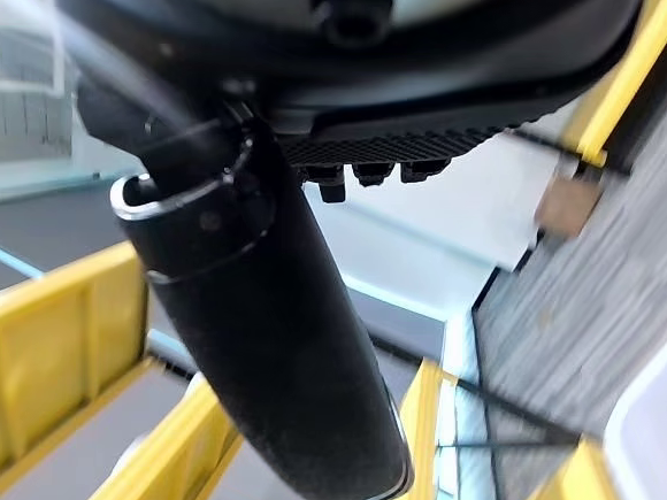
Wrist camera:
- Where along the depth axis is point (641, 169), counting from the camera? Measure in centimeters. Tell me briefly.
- Close to 140.8 centimeters.
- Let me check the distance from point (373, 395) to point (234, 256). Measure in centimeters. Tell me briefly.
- They're about 5.2 centimeters apart.
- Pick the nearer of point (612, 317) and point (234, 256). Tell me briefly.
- Point (234, 256) sits closer.
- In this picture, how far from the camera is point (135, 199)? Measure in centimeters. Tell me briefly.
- Looks like 6.4 centimeters.
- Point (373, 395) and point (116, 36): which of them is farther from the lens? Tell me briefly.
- Point (373, 395) is further.
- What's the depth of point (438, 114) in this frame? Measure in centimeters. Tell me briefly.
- Its depth is about 6.1 centimeters.
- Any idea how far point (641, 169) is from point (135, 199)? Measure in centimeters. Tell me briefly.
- Roughly 188.7 centimeters in a straight line.
